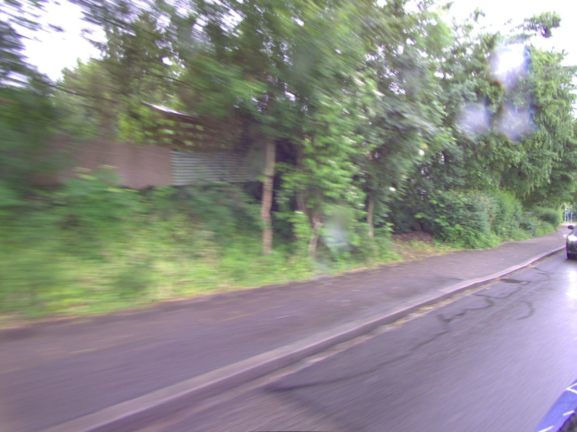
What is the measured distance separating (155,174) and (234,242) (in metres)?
2.67

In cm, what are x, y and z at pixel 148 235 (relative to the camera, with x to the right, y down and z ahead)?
(-283, 38, 727)

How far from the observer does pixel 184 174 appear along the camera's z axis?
9.32 metres

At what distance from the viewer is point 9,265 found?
4.09 meters

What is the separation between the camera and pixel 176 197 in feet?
30.2

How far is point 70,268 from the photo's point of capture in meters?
5.37

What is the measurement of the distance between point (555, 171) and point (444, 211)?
12622mm

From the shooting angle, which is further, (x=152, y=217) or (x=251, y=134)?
(x=251, y=134)

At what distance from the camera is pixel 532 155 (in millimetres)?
17299

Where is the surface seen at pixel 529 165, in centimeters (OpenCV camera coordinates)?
(1146, -230, 1692)

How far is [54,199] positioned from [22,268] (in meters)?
3.34

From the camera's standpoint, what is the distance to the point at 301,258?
7466 millimetres

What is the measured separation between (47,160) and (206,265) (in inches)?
119

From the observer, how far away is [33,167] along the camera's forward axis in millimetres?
5674

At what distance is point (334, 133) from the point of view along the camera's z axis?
6.92 m

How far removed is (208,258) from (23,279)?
120 inches

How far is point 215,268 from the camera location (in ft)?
22.2

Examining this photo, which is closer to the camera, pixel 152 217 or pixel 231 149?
pixel 152 217

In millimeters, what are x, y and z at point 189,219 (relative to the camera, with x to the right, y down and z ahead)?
(-2401, 77, 8671)

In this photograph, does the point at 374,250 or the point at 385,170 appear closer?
the point at 374,250

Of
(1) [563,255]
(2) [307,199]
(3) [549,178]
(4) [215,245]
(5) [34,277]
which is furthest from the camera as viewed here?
(3) [549,178]

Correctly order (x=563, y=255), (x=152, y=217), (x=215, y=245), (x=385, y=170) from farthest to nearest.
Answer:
(x=563, y=255) > (x=385, y=170) > (x=152, y=217) > (x=215, y=245)

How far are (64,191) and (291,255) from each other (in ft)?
14.2
